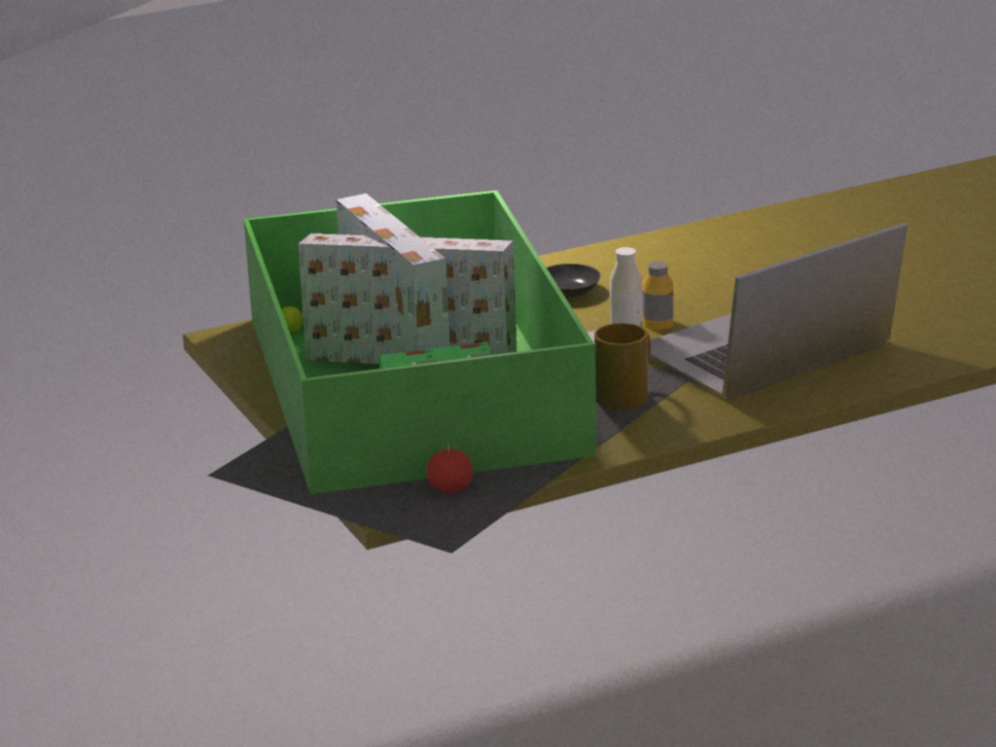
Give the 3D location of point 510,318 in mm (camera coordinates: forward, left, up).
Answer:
(3573, -18, 80)

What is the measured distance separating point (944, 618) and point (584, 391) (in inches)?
50.68

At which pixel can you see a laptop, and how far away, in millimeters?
(793, 317), 3515 millimeters

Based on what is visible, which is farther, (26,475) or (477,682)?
(26,475)

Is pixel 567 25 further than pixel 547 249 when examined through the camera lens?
Yes

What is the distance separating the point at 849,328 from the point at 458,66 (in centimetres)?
378.2

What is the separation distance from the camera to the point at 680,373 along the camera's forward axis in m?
3.590

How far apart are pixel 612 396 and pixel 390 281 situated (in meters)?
0.372

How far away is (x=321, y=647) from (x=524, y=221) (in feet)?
6.638

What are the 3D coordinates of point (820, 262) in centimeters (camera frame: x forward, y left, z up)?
(349.1, -46.1, 15.9)

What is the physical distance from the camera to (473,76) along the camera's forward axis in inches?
281.41

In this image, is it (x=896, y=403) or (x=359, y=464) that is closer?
(x=359, y=464)

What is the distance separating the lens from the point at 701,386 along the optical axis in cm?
355.4

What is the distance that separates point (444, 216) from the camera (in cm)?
382.2

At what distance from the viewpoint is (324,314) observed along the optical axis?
3624 mm

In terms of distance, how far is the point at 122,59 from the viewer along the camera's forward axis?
291.23 inches

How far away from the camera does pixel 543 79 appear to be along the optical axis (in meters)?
7.103

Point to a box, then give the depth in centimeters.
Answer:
[368, 297], 359.6 centimeters

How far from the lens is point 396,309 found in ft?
11.781
